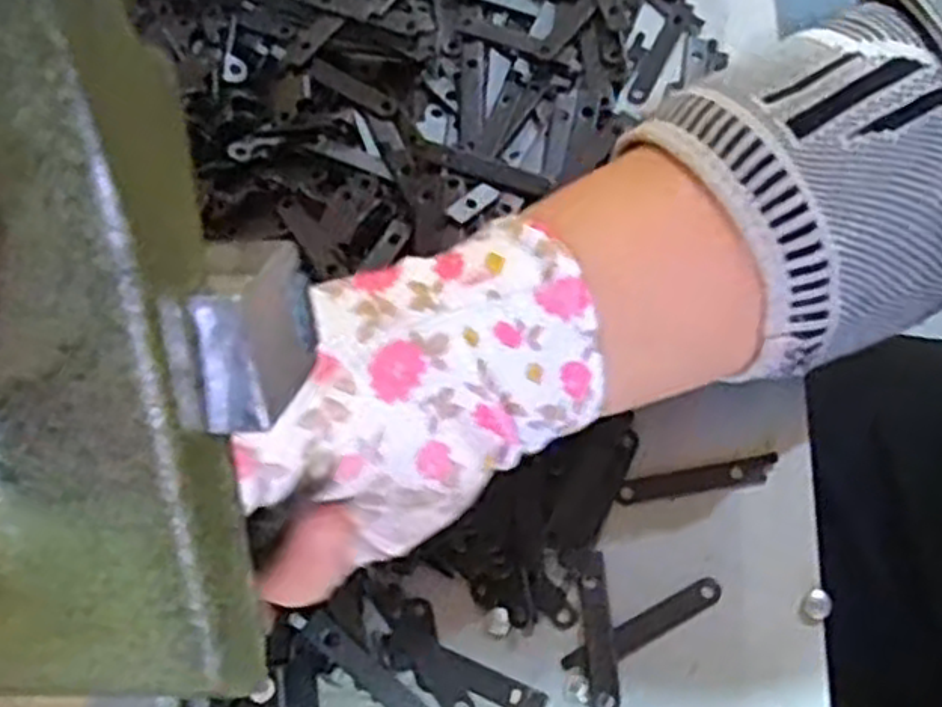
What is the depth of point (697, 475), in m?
0.322
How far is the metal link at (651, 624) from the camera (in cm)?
30.5
